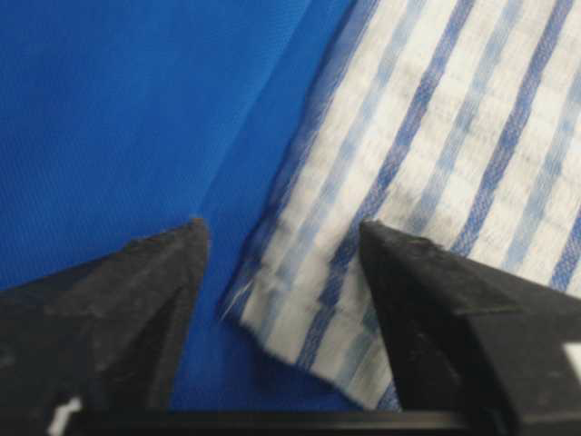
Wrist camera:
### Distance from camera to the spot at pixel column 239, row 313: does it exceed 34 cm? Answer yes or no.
No.

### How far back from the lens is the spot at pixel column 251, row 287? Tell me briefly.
14.5 cm.

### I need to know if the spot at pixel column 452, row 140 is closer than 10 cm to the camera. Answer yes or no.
No.

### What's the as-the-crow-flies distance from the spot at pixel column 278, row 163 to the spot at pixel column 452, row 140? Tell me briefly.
Estimated: 4.7 cm.

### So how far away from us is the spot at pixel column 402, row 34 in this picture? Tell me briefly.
The spot at pixel column 402, row 34 sits about 15.6 cm away.

